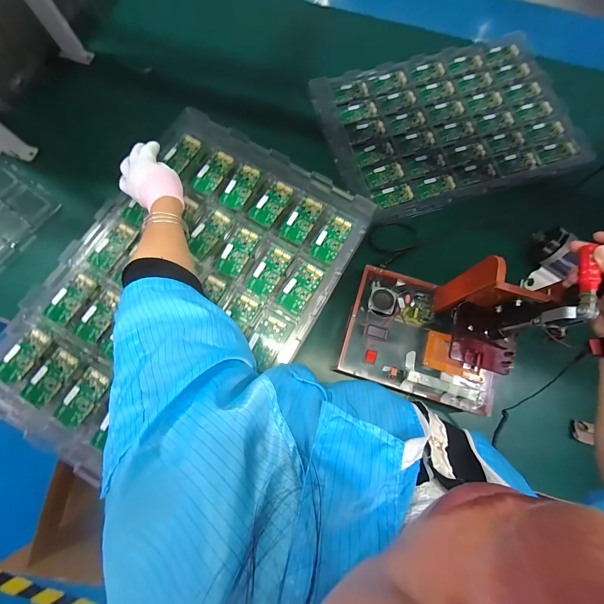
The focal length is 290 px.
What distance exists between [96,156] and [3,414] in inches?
29.59

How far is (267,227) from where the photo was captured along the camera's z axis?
1.846 ft

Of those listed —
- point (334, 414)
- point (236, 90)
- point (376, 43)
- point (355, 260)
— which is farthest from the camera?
point (236, 90)

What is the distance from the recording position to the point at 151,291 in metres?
0.315

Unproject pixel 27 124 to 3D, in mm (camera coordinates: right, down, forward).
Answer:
(-699, -451, 747)

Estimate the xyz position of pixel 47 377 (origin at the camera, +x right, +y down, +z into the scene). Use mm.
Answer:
(-428, 128, 490)

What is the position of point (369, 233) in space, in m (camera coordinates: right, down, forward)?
(0.166, -0.168, 0.710)

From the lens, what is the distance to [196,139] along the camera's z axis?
59.6cm

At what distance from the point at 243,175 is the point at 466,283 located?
0.467 metres

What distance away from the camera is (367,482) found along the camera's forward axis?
183 mm

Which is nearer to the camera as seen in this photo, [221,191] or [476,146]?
[221,191]

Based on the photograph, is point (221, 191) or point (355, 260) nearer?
point (221, 191)

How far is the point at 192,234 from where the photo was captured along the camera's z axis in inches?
21.81

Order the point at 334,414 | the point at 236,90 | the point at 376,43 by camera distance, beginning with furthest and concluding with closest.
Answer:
the point at 236,90, the point at 376,43, the point at 334,414

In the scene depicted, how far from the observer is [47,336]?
0.503 m

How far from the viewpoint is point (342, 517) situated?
0.165m

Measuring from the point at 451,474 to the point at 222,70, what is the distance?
1.196 metres

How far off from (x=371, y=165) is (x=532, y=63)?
0.564 meters

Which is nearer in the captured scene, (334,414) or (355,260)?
(334,414)

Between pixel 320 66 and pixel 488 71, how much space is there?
1.551ft

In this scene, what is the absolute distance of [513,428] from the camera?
66.0cm

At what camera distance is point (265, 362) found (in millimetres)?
511

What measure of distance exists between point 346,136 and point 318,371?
2.021ft
